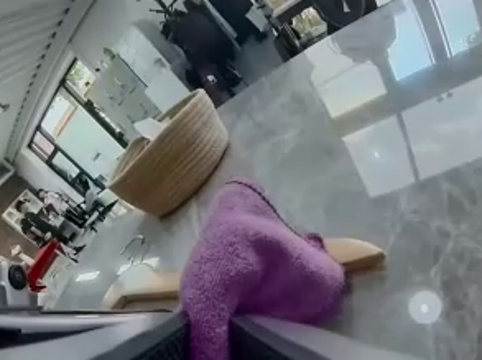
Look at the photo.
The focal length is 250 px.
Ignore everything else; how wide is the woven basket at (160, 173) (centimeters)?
8.7 centimeters

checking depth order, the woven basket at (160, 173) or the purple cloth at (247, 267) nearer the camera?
the purple cloth

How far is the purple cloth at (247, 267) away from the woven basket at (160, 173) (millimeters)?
235 millimeters

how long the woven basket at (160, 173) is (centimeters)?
18.3 centimeters

